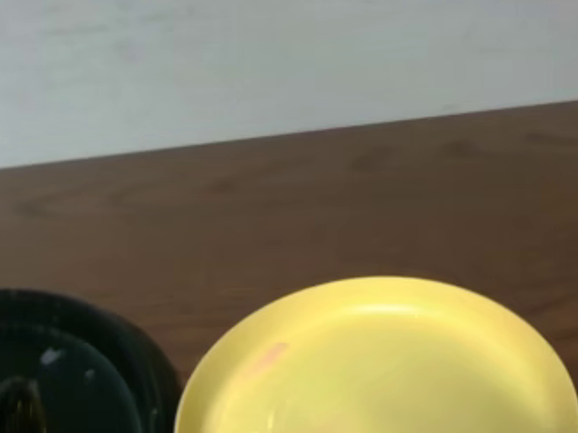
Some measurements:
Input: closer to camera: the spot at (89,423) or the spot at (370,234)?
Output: It looks like the spot at (89,423) is nearer.
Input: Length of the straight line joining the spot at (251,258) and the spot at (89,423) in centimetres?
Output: 16.5 centimeters
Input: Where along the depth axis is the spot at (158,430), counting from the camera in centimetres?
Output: The depth is 29.4 centimeters.
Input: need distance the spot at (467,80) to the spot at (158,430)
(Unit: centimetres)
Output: About 45.7 centimeters, straight-line.
